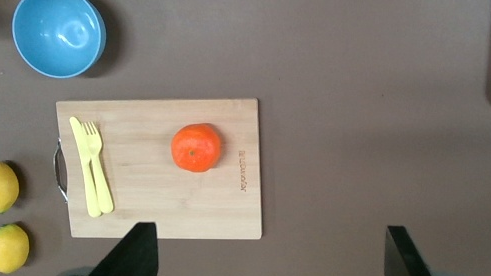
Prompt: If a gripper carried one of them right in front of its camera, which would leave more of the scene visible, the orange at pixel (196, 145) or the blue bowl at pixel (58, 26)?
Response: the orange

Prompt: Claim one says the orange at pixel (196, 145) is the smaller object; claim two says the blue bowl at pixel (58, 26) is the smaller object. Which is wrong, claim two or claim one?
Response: claim two

